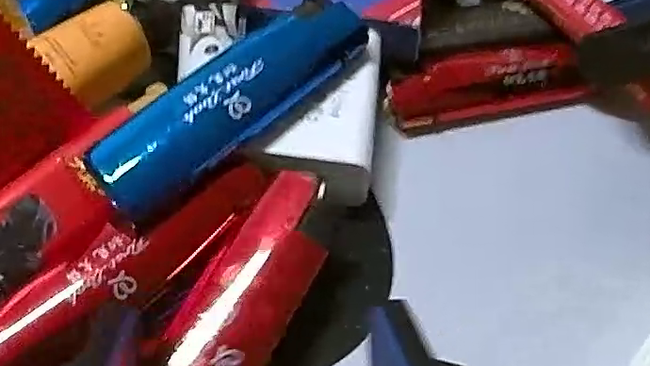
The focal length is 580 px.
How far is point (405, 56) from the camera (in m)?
0.166
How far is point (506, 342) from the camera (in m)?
0.144
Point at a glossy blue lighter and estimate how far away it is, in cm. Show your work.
Location: (229, 98)
Edge pixels: (202, 66), (257, 135)
Apparent size = √((257 - 202)² + (135 - 66)²) = 88 px
Actual size ≈ 2.1 cm
Distance = focal length · actual size / apparent size = 580 · 2.1 / 88 = 13.8 cm
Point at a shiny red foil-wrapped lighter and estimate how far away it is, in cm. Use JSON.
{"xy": [229, 334], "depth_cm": 11.7}
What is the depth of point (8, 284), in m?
0.121
